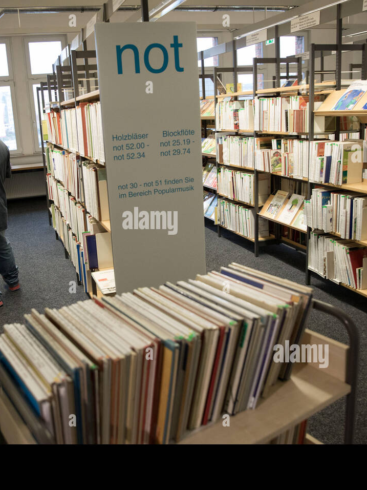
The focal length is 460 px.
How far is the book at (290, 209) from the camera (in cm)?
468.4
